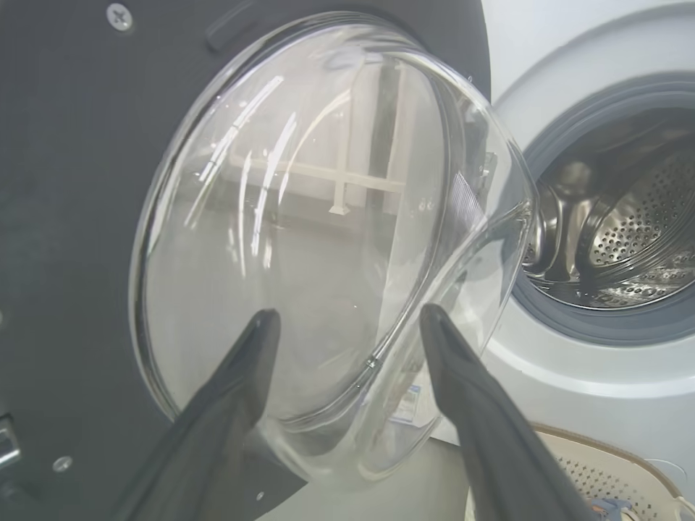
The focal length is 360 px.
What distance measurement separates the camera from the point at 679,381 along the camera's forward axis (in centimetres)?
46.0

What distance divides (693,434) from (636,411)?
0.281 feet

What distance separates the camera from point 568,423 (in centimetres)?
53.3

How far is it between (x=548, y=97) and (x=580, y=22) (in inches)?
2.87

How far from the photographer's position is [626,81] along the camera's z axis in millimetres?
348

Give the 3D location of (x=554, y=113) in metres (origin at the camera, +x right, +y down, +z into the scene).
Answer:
(0.226, -0.160, 0.379)

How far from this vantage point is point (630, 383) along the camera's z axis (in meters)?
0.488

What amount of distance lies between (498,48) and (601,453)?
0.577 meters

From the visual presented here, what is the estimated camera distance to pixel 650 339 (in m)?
0.456

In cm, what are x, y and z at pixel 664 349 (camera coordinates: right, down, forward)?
(42.0, 11.9, 45.7)

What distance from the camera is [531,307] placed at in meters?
0.481

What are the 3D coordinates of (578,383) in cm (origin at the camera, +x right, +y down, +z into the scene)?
(33.3, 17.9, 50.8)

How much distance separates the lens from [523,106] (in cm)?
38.4

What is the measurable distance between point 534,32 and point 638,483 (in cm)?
61.3

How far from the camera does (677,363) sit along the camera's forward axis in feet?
1.497

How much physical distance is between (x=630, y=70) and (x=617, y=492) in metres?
0.574

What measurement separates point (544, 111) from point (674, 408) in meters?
0.444

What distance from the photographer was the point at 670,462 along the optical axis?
0.507 metres
